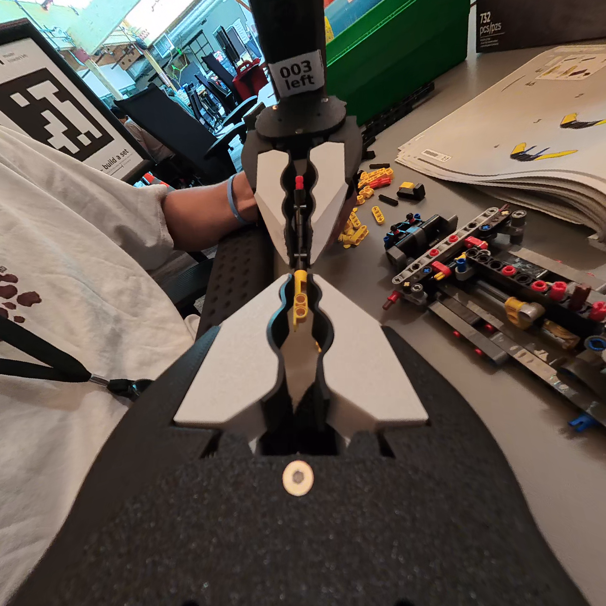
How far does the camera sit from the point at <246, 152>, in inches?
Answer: 7.8in from the camera.
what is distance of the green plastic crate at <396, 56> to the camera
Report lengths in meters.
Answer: About 0.381m.
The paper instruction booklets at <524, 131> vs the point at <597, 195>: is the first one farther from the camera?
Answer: yes
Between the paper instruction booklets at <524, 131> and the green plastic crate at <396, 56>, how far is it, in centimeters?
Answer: 26.1cm or so.
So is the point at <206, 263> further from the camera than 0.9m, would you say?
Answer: no
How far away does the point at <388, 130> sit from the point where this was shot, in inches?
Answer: It's 15.3in away.
